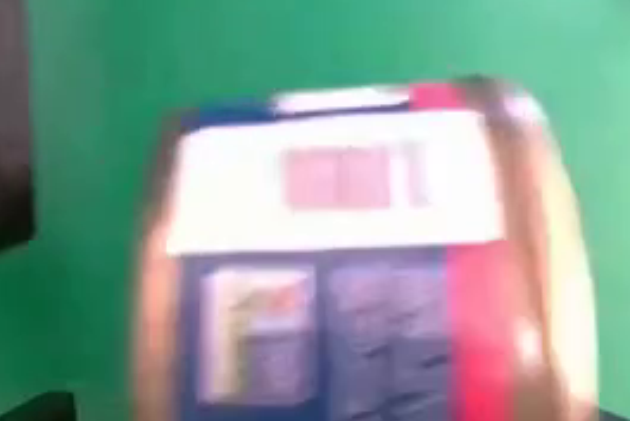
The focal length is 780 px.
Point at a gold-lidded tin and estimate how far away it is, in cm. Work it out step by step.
Position in the image: (364, 310)
Endpoints: (134, 382), (595, 382)
Size in the image = 595 - 134 = 461 px
Actual size: about 4.4 cm
Distance = focal length * actual size / size in the image = 780 * 4.4 / 461 = 7.4 cm
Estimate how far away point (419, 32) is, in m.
0.227
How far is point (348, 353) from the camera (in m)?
0.072
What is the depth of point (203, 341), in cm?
7.4
